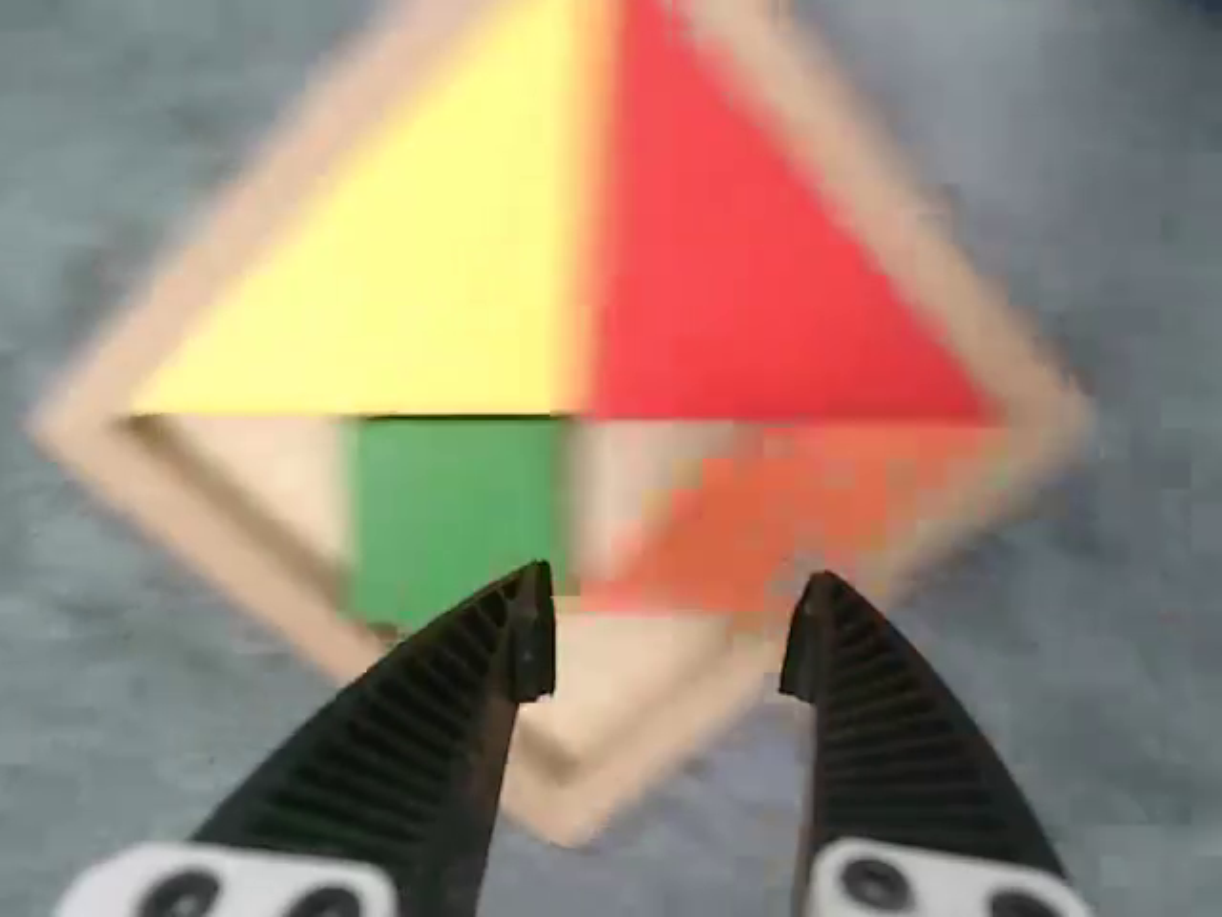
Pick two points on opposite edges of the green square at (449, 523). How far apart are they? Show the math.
Real size ≈ 3.3 cm
Edge pixels: (356, 523), (558, 523)
Size in the image = 558 − 356 = 202 px
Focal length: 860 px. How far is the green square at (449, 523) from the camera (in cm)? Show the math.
Distance from the camera = focal length × real size ÷ size in the image = 860 × 3.3 ÷ 202 = 14.0 cm
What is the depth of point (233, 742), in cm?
16.7
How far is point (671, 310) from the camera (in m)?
0.134
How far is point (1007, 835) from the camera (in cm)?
8.0
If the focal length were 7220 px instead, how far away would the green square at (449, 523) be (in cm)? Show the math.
Distance from the camera = focal length × real size ÷ size in the image = 7220 × 3.3 ÷ 202 = 118.0 cm
